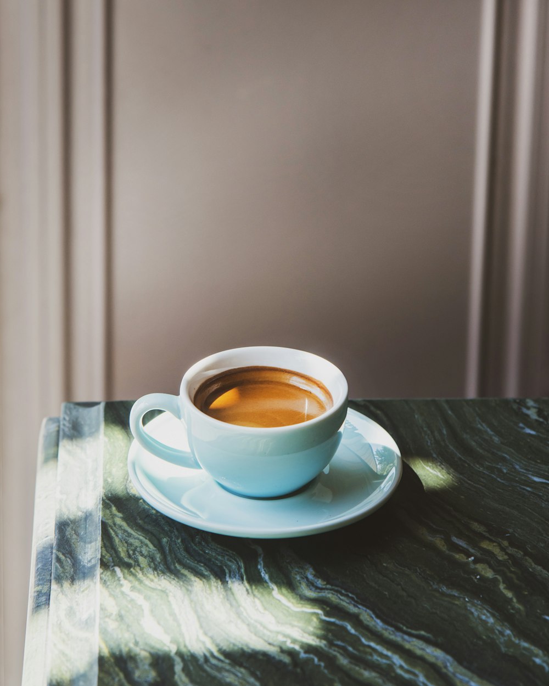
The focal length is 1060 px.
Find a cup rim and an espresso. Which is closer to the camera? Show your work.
Cup rim: pixel (260, 429), depth ≈ 54.2 cm
Espresso: pixel (263, 397), depth ≈ 61.0 cm
Compare the depths: 54.2 < 61.0
Closer: cup rim
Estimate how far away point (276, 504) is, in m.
0.570
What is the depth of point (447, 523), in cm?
58.4
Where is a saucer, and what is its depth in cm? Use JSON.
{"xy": [274, 516], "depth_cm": 55.8}
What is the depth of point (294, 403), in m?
0.607
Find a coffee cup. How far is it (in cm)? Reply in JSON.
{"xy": [247, 414], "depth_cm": 59.2}
